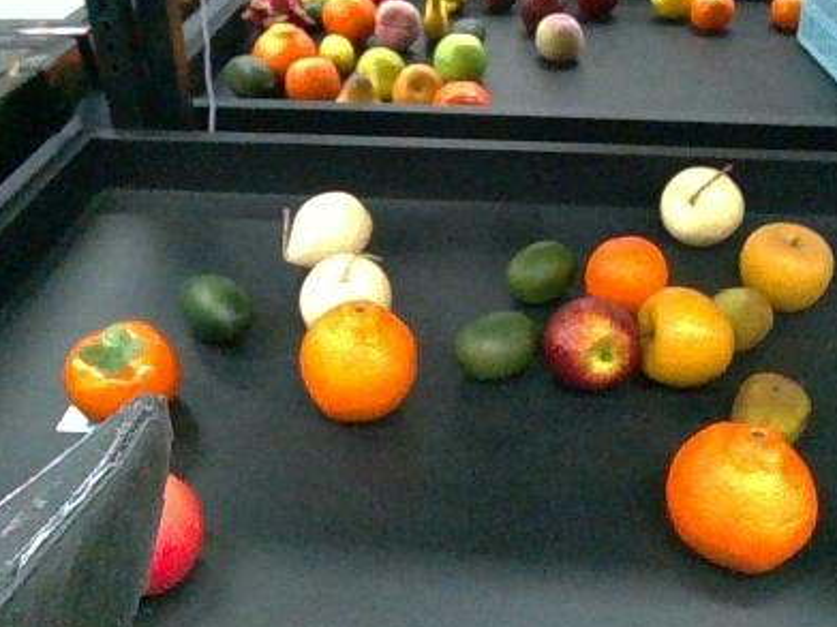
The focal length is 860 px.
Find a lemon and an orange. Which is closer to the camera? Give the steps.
Lemon: at (671, 1), depth ~ 159.1 cm
Orange: at (737, 488), depth ~ 54.8 cm
Depths: 54.8 < 159.1
Closer: orange
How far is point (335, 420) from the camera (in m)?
0.711
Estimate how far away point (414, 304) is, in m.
0.848
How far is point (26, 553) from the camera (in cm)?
7.2
